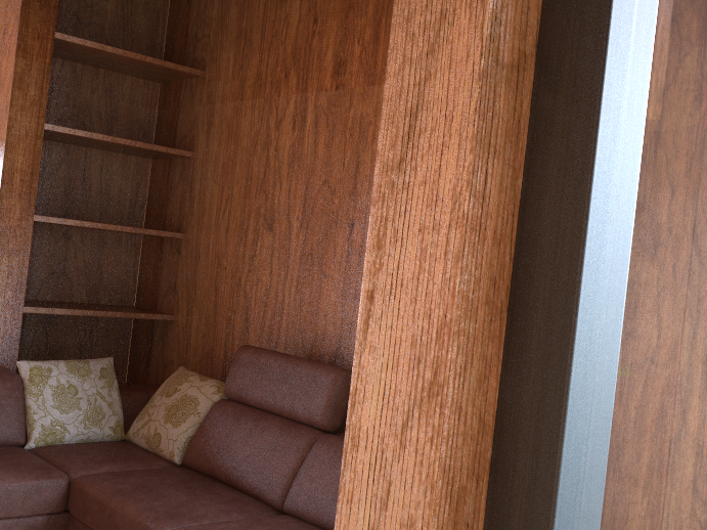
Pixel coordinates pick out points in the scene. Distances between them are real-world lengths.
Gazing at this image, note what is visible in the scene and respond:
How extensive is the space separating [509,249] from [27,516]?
274 cm

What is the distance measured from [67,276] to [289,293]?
4.35 feet

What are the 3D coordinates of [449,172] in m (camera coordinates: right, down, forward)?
(0.07, -0.06, 0.63)

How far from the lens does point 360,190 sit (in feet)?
10.8

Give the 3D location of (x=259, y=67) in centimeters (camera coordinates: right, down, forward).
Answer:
(-40, -84, 388)

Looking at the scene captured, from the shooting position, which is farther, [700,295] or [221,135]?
[221,135]

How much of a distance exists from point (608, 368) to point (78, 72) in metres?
4.08

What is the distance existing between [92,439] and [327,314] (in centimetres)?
103

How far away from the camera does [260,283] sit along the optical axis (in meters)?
3.73

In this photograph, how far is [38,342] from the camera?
4266mm

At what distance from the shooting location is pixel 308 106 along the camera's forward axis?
359 centimetres

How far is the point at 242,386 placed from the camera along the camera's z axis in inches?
131

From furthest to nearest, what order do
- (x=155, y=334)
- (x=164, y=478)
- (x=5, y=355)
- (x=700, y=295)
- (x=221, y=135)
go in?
1. (x=155, y=334)
2. (x=221, y=135)
3. (x=5, y=355)
4. (x=164, y=478)
5. (x=700, y=295)

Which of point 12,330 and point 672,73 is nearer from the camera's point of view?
point 672,73

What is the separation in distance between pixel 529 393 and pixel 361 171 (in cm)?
271

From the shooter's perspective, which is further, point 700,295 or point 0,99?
point 0,99

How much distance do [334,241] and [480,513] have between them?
2764mm

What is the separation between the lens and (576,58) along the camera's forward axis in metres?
0.62

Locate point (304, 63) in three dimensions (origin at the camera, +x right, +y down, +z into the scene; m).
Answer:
(-0.19, -0.80, 3.63)

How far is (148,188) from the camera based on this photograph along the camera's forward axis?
14.9 feet

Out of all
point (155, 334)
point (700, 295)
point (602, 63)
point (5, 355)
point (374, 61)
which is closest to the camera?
point (700, 295)

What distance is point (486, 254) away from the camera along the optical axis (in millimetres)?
628

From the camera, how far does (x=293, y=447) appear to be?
295 cm
